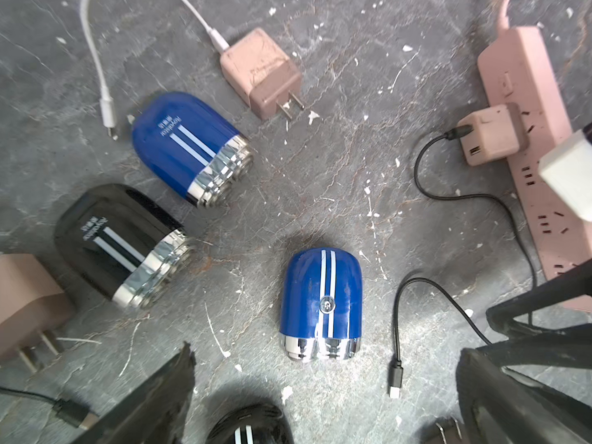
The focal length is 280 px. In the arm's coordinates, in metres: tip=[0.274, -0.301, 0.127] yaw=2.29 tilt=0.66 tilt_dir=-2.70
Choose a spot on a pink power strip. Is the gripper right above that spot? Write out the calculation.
Pink power strip: at (514, 65)
Where the gripper would land: (298, 320)
Gap right in the picture ≈ 0.180 m
Gap up in the picture ≈ 0.188 m
Picture right, in the arm's axes = (cos(yaw), sin(yaw)) = (cos(2.29), sin(2.29)) = (-0.659, 0.752)
Picture up, in the arm's axes = (-sin(yaw), cos(yaw)) = (-0.752, -0.659)
Move = gap right × picture right + gap up × picture up = 0.180 × (-0.659, 0.752) + 0.188 × (-0.752, -0.659) = (-0.260, 0.011) m
New position = tip + move = (0.274, -0.301) + (-0.260, 0.011) = (0.014, -0.290) m
Distance to move = √((-0.260)² + 0.011²) = 0.260 m
Lined up (within 0.02 m)? 0.260 ≥ 0.02, so no
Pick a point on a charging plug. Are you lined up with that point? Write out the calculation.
Charging plug: at (498, 137)
Where the gripper would land: (298, 320)
Gap right in the picture ≈ 0.162 m
Gap up in the picture ≈ 0.128 m
Picture right, in the arm's axes = (cos(yaw), sin(yaw)) = (cos(2.29), sin(2.29)) = (-0.659, 0.752)
Picture up, in the arm's axes = (-sin(yaw), cos(yaw)) = (-0.752, -0.659)
Move = gap right × picture right + gap up × picture up = 0.162 × (-0.659, 0.752) + 0.128 × (-0.752, -0.659) = (-0.203, 0.037) m
New position = tip + move = (0.274, -0.301) + (-0.203, 0.037) = (0.071, -0.264) m
Distance to move = √((-0.203)² + 0.037²) = 0.206 m
Lined up (within 0.02 m)? 0.206 ≥ 0.02, so no
